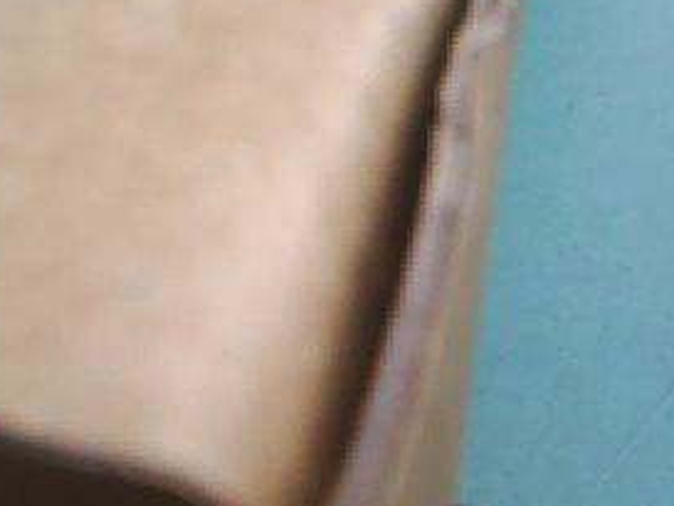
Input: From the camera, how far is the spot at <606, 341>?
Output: That's 26.9 centimetres.
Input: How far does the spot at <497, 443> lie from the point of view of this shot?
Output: 25.5 centimetres, roughly.
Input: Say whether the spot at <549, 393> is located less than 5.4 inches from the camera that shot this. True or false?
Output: false
